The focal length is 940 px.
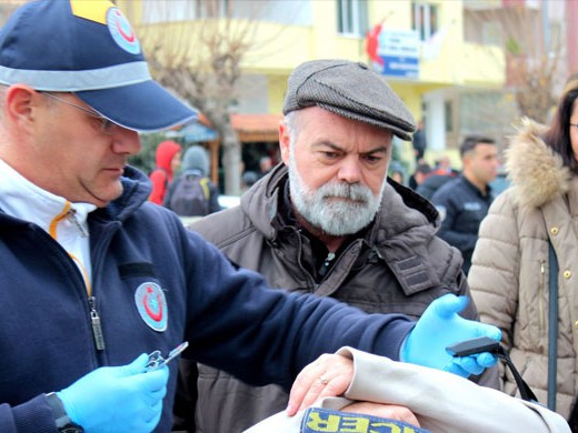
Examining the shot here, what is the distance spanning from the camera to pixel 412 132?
9.11ft

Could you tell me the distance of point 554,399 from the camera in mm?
3466

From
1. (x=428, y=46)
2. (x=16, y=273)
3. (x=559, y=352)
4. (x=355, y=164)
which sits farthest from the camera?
(x=428, y=46)

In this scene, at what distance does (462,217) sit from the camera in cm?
767

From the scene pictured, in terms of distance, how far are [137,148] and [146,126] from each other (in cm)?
10

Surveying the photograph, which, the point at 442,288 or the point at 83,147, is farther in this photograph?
the point at 442,288

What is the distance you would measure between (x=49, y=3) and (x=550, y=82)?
2413cm

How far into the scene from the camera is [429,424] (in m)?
1.74

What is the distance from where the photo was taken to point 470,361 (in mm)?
2088

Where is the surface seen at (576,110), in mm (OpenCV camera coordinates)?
(1120, -414, 3686)

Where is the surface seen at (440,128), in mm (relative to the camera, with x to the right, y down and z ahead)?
(5238, -3051, 32622)

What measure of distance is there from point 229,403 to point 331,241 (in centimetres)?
57

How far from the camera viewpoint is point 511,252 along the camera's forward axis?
3.60 metres

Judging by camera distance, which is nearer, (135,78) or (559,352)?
(135,78)

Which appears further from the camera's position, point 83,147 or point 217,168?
point 217,168

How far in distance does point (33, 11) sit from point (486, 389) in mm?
1209

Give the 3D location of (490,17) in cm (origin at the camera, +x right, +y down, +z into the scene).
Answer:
(604, -597, 2828)

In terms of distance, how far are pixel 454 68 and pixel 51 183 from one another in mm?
29663

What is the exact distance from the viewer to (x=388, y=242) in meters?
2.78

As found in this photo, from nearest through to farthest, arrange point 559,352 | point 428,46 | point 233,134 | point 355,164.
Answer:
1. point 355,164
2. point 559,352
3. point 233,134
4. point 428,46

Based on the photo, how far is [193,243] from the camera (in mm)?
2413

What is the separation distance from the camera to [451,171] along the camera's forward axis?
47.9 feet

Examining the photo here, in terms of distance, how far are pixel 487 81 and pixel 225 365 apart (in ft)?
99.3
